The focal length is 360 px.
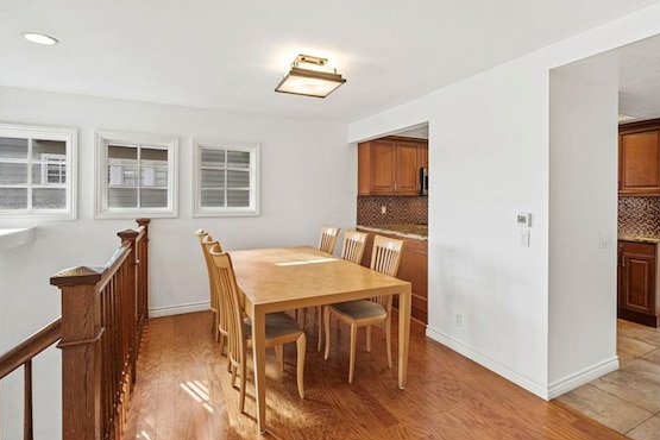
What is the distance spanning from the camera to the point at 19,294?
11.8 ft

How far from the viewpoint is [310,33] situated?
224 cm

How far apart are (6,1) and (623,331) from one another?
18.1 feet

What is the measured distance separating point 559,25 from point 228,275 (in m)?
2.45

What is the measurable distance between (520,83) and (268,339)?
2.45 m

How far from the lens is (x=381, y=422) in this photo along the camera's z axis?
2.18 m

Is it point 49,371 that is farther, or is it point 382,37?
point 49,371

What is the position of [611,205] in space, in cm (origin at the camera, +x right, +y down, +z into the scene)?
(215, -11, 268)

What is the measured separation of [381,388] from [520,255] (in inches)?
53.8

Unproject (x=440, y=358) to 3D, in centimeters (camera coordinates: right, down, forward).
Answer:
(93, 115, 302)

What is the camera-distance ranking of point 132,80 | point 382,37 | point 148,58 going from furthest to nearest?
point 132,80 > point 148,58 > point 382,37

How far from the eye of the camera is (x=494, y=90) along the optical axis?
2710 millimetres

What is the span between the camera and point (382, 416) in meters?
2.24

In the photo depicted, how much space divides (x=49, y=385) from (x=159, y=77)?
127 inches

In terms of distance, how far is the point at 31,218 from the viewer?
11.9 feet

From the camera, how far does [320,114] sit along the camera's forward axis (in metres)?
4.47

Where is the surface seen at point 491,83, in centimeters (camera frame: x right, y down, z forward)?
(126, -106, 273)

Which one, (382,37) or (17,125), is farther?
(17,125)

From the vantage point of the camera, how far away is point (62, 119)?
3.69 m

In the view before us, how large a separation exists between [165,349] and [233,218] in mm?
1671

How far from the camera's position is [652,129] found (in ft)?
12.7

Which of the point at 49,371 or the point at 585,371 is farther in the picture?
the point at 49,371

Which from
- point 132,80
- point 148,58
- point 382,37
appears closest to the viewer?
point 382,37
